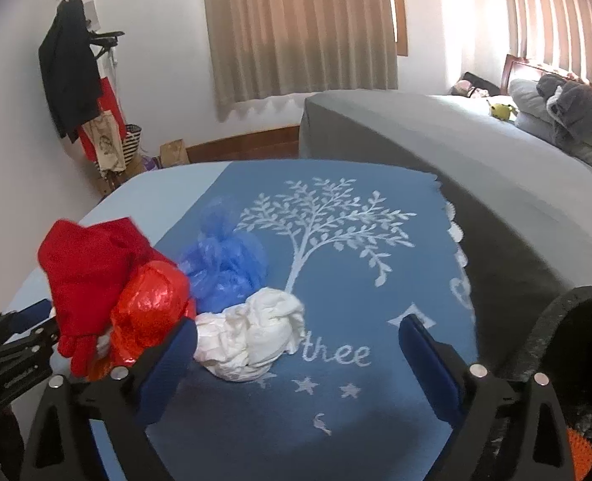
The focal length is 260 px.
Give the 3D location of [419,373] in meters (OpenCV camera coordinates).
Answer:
(0.048, 0.052, 0.084)

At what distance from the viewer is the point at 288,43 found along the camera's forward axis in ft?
5.097

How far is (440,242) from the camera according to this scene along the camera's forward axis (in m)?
0.227

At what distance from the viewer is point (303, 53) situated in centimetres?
159.4

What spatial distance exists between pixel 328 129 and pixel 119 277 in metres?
1.252

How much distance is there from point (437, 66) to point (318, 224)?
9.128 feet

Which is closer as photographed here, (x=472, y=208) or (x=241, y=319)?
(x=241, y=319)

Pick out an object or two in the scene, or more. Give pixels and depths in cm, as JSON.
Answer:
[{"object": "crumpled white wad", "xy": [252, 341], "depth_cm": 13.3}, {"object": "white tree motif", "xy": [323, 227], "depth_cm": 25.8}, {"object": "dark blue cloth", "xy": [340, 400], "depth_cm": 12.8}]

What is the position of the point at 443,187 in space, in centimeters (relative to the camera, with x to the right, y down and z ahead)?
(33.6, -12.1, 51.4)

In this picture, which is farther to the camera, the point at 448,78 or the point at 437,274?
the point at 448,78

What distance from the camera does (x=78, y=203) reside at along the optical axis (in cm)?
114.3

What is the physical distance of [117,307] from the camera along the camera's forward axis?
0.129 m

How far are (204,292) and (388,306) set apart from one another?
0.425 ft

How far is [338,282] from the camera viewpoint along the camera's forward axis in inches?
7.94

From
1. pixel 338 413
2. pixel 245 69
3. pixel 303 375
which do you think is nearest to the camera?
pixel 338 413

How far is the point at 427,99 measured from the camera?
1.253 m

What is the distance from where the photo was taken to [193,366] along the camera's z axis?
0.497ft

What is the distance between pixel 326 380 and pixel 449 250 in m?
0.171
